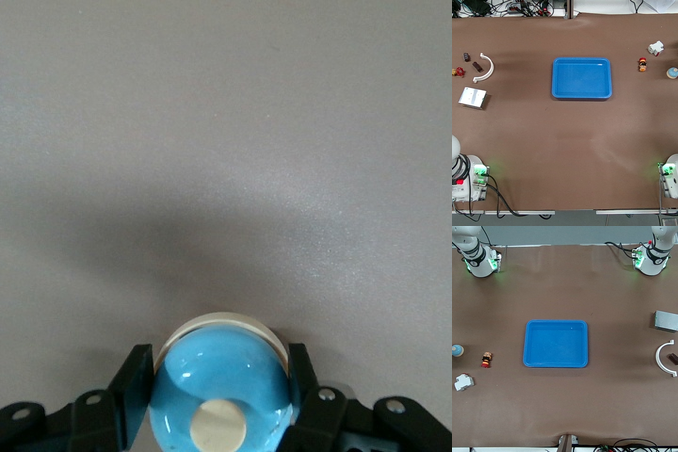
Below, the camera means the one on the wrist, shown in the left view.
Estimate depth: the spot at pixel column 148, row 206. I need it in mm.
170 mm

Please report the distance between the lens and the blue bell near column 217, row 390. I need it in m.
0.127 m

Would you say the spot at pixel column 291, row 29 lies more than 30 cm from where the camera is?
no

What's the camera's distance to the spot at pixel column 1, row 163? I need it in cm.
17.3 cm

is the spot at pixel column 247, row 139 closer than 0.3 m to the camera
yes

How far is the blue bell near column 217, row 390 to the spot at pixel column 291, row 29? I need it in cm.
15.9 cm

